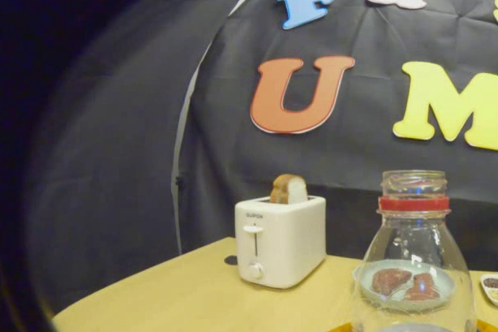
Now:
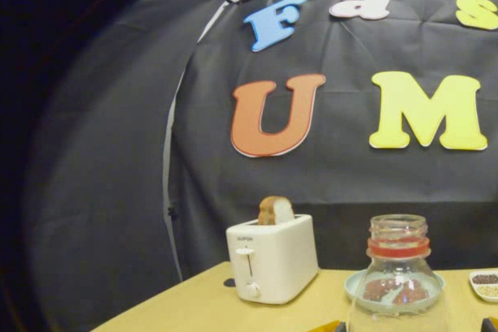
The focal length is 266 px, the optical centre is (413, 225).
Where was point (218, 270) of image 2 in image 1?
[220, 246]
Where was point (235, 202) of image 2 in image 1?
[248, 178]
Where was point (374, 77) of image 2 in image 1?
[404, 66]
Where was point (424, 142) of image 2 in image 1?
[449, 136]
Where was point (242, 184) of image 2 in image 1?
[257, 160]
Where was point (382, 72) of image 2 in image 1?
[413, 62]
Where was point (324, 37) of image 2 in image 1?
[357, 21]
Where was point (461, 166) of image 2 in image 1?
[482, 165]
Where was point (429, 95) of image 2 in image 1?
[459, 90]
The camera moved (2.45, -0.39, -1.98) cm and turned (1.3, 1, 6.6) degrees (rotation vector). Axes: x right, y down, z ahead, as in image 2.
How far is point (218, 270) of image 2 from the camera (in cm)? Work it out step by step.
Match in image 1: (220, 246)
Lens distortion: too large to triangulate
Depth by eye ~ 57.0 cm
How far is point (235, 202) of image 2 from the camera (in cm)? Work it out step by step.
Match in image 1: (248, 178)
Lens distortion: too large to triangulate
Depth by eye ~ 64.8 cm
